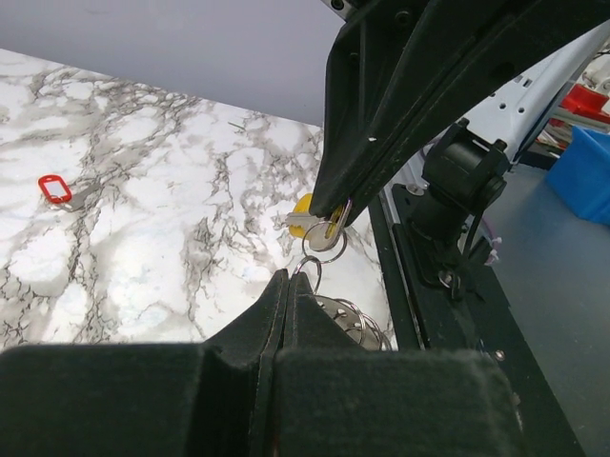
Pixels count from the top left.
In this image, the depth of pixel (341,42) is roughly 0.161 m.
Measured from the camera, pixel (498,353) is 0.385 m away.
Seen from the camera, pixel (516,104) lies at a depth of 0.376 m.
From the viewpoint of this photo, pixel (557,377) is 0.385 m away.
